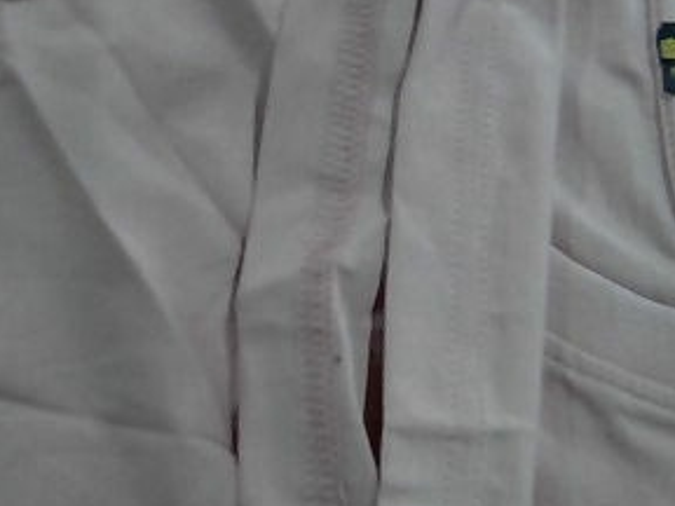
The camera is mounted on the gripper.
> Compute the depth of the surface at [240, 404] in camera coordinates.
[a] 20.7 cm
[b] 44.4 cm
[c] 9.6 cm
[a] 20.7 cm
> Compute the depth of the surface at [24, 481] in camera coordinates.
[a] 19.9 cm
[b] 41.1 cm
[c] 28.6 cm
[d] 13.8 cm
[a] 19.9 cm
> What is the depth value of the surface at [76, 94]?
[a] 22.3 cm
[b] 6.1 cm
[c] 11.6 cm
[a] 22.3 cm
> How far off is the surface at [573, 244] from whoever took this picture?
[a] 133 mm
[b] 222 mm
[b] 222 mm
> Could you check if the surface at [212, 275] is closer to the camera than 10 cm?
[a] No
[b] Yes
[a] No
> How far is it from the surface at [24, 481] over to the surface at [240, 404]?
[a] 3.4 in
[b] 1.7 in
[b] 1.7 in
